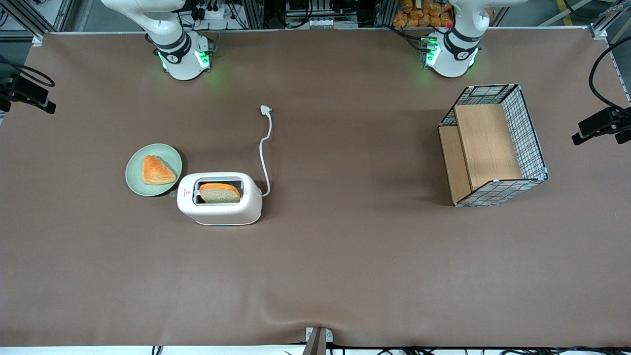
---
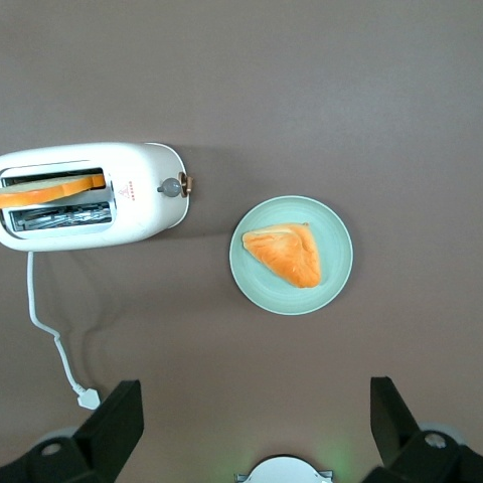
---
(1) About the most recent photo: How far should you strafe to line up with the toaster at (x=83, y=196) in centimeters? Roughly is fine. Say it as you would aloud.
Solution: Left: twenty-four centimetres.
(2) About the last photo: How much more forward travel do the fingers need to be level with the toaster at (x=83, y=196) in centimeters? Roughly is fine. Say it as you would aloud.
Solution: Thirty-four centimetres.
